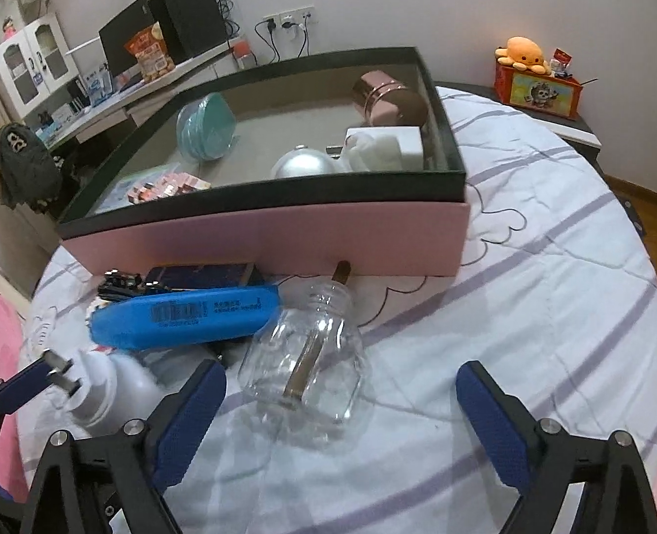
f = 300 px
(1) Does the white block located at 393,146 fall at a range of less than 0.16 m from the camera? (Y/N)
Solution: Y.
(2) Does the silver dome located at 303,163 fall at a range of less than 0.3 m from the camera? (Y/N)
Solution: Y.
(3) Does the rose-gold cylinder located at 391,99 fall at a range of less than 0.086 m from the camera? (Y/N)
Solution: N.
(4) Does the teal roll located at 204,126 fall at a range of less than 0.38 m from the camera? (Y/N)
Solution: Y.
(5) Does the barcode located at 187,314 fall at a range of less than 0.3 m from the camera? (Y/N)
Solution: Y.
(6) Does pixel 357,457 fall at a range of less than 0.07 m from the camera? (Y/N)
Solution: N.
